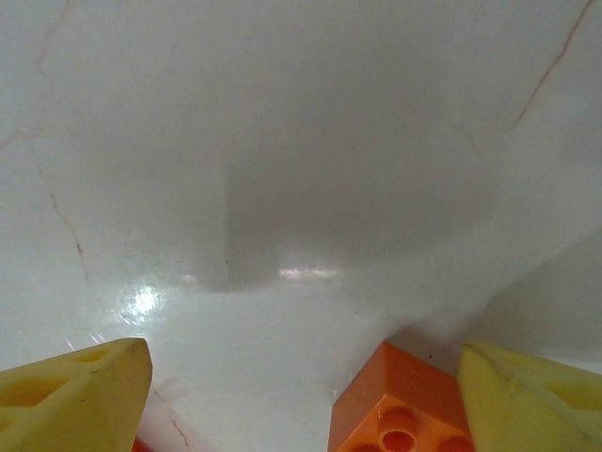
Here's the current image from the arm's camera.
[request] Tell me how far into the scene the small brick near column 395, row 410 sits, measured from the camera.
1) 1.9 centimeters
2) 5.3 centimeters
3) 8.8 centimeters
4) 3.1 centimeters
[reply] 3
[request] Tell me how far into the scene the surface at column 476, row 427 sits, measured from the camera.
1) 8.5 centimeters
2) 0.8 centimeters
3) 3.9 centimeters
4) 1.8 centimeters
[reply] 1
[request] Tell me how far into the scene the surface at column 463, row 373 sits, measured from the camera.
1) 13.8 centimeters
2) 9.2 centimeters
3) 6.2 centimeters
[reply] 2
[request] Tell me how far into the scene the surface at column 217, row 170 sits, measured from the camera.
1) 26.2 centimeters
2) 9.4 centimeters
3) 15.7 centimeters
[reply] 2
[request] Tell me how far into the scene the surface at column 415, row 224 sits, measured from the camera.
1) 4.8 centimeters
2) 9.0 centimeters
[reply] 2
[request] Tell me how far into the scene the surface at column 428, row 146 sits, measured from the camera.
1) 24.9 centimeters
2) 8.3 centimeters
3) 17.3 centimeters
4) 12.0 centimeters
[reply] 2
